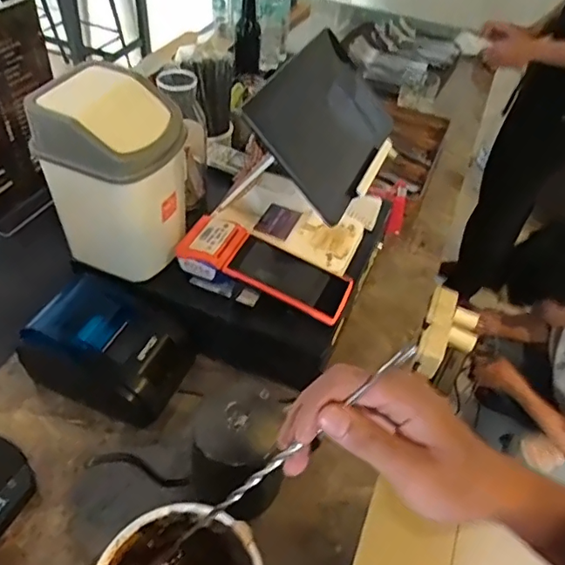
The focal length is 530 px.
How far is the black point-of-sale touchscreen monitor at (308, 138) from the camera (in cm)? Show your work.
Opposite edges: (267, 81), (357, 195)
True span ≈ 16.8 cm
Span in the image = √((357 - 267)² + (195 - 81)²) = 145 px
Depth = focal length · true span / span in the image = 530 · 16.8 / 145 = 61.4 cm
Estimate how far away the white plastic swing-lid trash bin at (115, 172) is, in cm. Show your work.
Opposite edges: (106, 62), (106, 273)
True span ≈ 24.8 cm
Span in the image = 273 - 62 = 211 px
Depth = focal length · true span / span in the image = 530 · 24.8 / 211 = 62.3 cm
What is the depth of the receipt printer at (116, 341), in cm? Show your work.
Opposite edges: (40, 310), (174, 393)
True span ≈ 20.0 cm
Span in the image = √((174 - 40)² + (393 - 310)²) = 158 px
Depth = focal length · true span / span in the image = 530 · 20.0 / 158 = 67.1 cm
